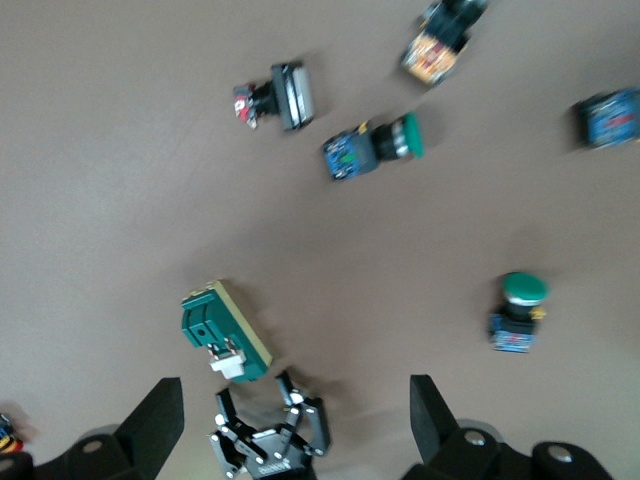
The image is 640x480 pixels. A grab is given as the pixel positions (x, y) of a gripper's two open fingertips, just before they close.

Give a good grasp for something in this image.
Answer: [[484, 305], [553, 310]]

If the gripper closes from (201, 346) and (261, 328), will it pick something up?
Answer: Yes

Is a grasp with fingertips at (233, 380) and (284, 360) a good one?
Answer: No

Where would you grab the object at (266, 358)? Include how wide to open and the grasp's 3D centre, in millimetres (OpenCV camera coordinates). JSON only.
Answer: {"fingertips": [[206, 355], [265, 332]], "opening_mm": 87, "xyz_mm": [-100, 118, 443]}

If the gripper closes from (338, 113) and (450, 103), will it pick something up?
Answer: No

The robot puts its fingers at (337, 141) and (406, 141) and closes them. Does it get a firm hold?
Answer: No

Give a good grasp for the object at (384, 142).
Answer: [[359, 108], [382, 173]]

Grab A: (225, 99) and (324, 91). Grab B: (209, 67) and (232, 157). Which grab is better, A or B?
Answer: A

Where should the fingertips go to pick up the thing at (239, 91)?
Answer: [[266, 49], [275, 125]]

